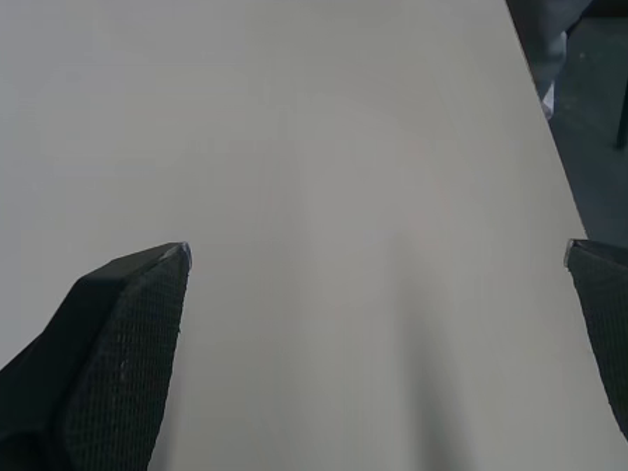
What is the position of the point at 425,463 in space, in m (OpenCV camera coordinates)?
(0.032, 0.065, 0.158)

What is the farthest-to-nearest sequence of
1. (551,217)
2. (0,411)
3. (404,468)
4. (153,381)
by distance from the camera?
(551,217) > (404,468) > (153,381) > (0,411)

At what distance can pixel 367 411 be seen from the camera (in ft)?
0.547

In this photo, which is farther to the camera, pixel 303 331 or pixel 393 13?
pixel 393 13

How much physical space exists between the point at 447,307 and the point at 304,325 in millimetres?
51

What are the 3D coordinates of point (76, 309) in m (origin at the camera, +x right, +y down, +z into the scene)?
(-0.030, 0.009, 0.072)

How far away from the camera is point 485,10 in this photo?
345 mm

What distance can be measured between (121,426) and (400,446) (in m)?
0.108

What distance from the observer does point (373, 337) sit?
0.184 m

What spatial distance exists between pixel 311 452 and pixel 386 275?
2.71 inches

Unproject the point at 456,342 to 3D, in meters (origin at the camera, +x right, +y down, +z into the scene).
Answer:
(0.048, 0.036, 0.185)

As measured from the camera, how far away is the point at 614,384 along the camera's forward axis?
84mm

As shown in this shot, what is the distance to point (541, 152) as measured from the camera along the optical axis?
0.254 metres

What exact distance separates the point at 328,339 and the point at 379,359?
0.057 feet

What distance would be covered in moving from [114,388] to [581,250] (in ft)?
0.257

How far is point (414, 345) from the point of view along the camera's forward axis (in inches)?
7.19

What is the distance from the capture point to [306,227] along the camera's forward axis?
0.214 metres

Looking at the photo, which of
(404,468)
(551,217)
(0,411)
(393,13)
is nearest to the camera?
(0,411)

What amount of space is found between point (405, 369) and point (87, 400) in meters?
0.128

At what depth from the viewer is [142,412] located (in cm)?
7.9

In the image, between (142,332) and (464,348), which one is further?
(464,348)

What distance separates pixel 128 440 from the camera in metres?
0.074

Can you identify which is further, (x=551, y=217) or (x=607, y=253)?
(x=551, y=217)
